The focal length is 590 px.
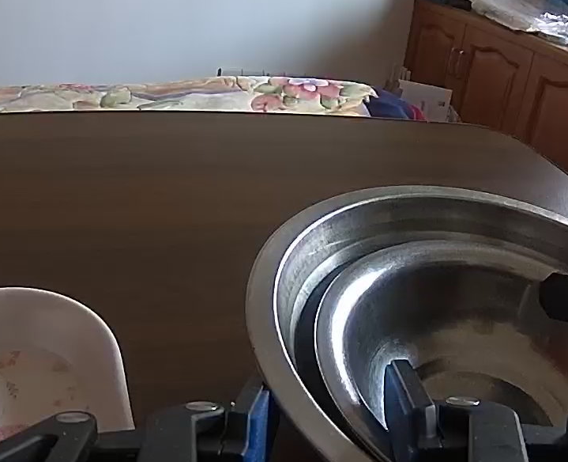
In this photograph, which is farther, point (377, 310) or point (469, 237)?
point (469, 237)

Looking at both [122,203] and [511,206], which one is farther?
[122,203]

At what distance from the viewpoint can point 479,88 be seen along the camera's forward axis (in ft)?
6.299

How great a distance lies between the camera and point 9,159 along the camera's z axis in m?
0.365

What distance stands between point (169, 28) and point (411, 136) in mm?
1783

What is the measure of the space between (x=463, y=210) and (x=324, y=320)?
0.268 feet

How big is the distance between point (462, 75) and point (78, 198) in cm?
191.6

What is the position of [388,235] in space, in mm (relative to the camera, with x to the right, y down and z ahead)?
(39, 2, 217)

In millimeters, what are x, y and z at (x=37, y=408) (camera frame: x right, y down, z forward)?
(-82, 57, 176)

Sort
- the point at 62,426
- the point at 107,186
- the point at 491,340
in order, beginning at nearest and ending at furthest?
1. the point at 62,426
2. the point at 491,340
3. the point at 107,186

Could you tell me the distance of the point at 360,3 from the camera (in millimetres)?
2215

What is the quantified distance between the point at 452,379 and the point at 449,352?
11mm

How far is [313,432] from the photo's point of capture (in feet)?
0.409

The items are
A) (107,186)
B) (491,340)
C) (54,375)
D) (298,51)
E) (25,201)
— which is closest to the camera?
(54,375)

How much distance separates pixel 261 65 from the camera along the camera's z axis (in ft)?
7.341

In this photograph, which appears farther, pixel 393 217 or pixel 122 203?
pixel 122 203

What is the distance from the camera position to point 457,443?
0.098m

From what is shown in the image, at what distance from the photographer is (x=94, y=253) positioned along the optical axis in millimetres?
285

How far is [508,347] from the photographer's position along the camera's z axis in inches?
8.39

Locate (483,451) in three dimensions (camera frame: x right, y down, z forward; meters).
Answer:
(0.030, 0.034, 0.082)

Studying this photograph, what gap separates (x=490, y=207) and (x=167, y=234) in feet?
0.553

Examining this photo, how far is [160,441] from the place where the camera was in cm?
8.9

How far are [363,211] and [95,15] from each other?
2.040 metres
